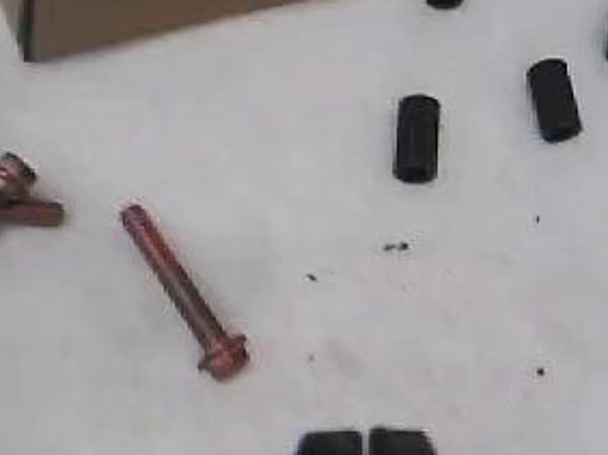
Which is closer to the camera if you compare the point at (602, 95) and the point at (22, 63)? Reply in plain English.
I'd say the point at (22, 63).
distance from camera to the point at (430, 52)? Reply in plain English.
Around 443 mm.
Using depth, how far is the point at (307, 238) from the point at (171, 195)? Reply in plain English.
My estimate is 52 mm.
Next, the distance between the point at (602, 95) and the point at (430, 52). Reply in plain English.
Approximately 81 mm.
